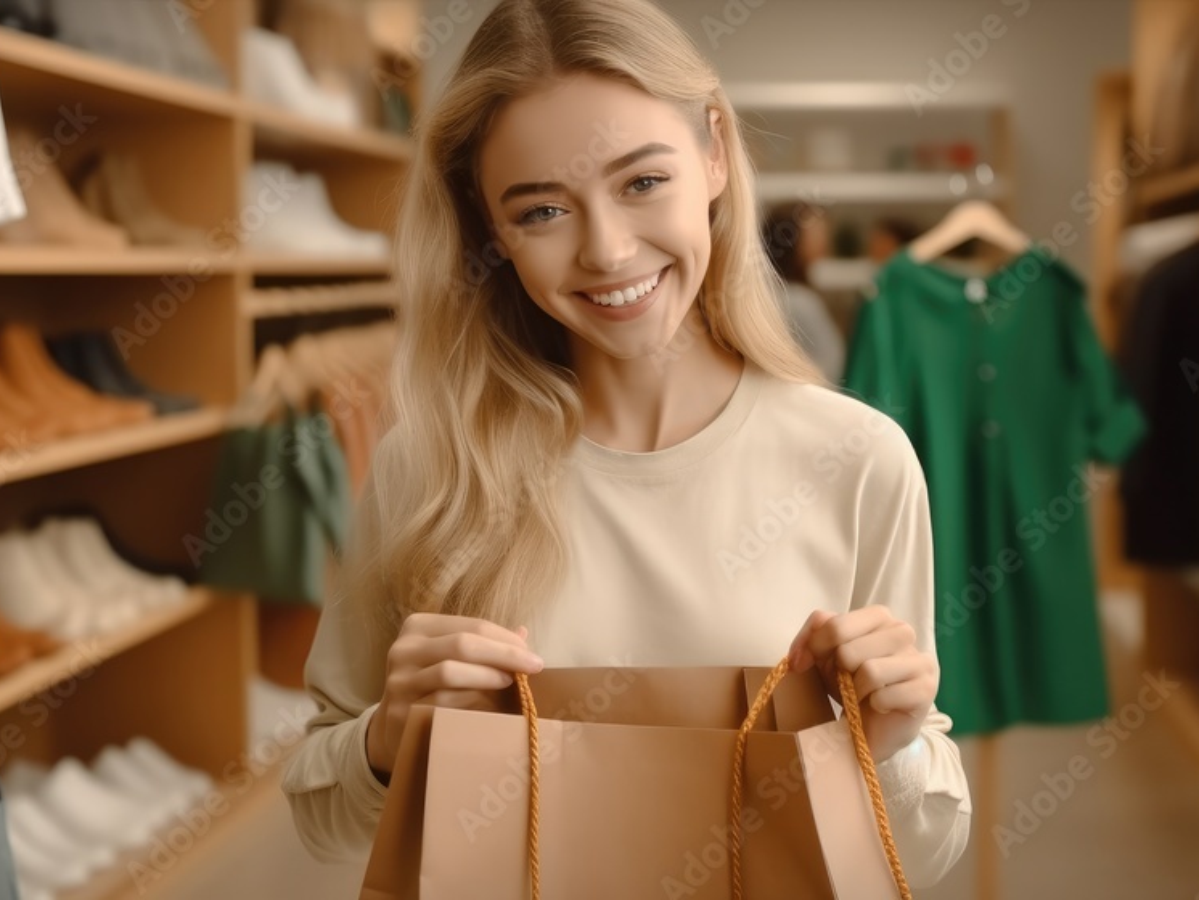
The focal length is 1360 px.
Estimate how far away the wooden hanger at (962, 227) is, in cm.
256.6
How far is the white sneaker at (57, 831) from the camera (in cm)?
251.6
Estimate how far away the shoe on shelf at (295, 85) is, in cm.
336.5
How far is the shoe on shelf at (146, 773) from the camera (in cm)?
287.1
